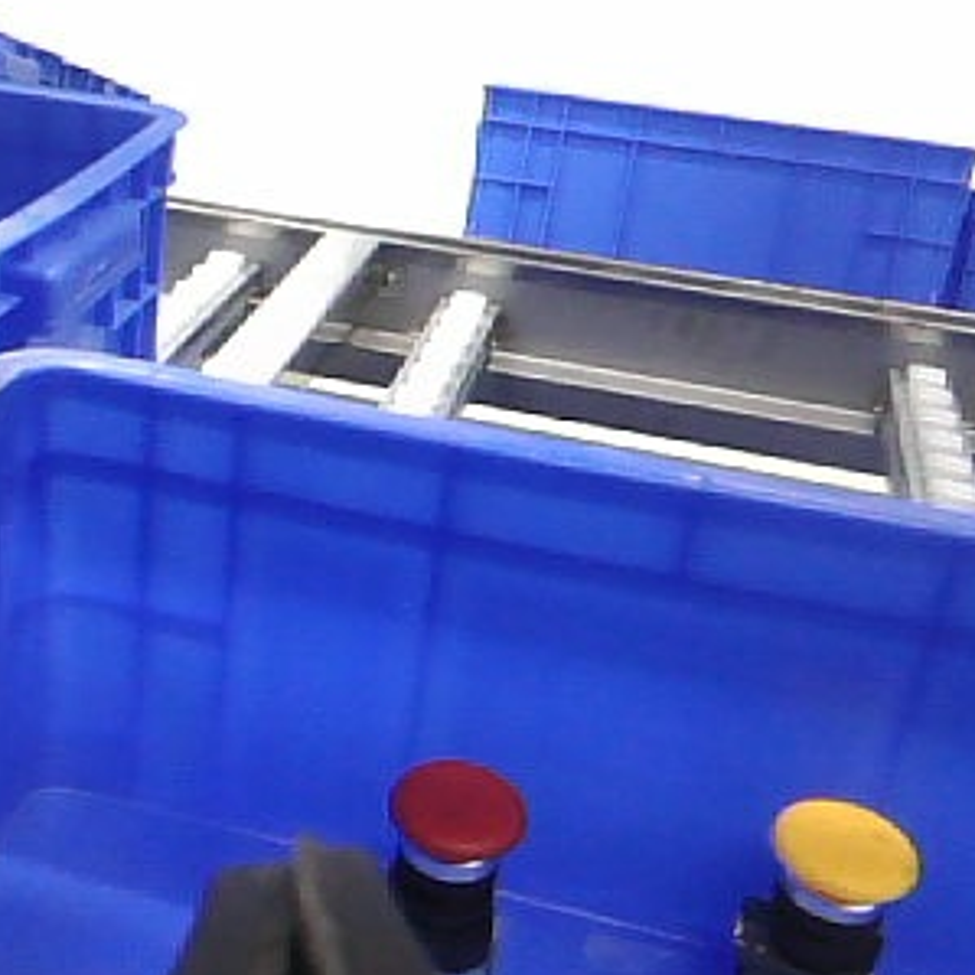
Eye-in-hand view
estimated width of the red button at (458,807) ... 36 millimeters
estimated width of the yellow cap ... 37 millimeters
depth to the red button at (458,807) ... 432 millimeters
